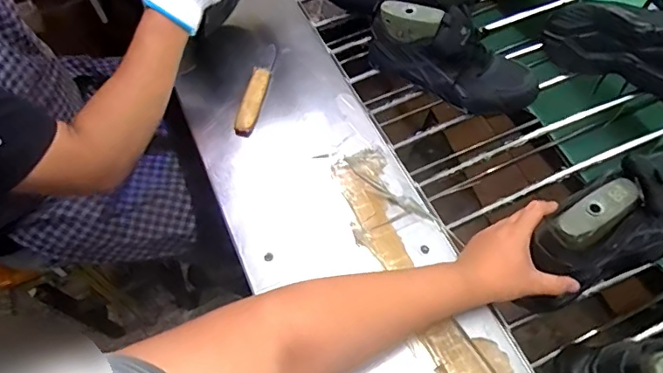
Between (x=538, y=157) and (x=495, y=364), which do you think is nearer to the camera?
(x=495, y=364)

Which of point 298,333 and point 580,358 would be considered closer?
point 298,333

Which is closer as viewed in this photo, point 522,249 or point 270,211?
point 522,249

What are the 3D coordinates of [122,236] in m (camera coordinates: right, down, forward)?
(-0.346, 0.081, 0.808)

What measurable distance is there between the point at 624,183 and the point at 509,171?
2.039ft

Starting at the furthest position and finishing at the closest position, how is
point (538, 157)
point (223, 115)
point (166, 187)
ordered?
point (538, 157)
point (166, 187)
point (223, 115)

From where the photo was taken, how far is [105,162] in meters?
0.584

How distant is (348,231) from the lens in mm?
614

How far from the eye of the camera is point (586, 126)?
1.095 metres

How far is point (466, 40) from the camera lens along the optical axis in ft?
2.205

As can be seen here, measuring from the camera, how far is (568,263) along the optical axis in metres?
0.520

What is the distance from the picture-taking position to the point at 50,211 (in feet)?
2.518

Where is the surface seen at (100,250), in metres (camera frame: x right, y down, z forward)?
(-0.384, 0.105, 0.808)

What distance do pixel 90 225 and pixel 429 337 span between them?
21.57 inches

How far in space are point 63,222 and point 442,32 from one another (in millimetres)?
645

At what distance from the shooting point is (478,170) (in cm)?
112.6

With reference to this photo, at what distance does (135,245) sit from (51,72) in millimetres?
302

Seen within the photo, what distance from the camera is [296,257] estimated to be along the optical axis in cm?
60.2

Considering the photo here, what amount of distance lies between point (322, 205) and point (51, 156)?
32.0cm

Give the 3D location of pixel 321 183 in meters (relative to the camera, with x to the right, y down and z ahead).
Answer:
(-0.015, -0.004, 0.649)

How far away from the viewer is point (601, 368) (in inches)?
19.75

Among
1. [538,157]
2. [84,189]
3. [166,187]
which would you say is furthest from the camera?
[538,157]

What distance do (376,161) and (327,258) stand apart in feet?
0.501
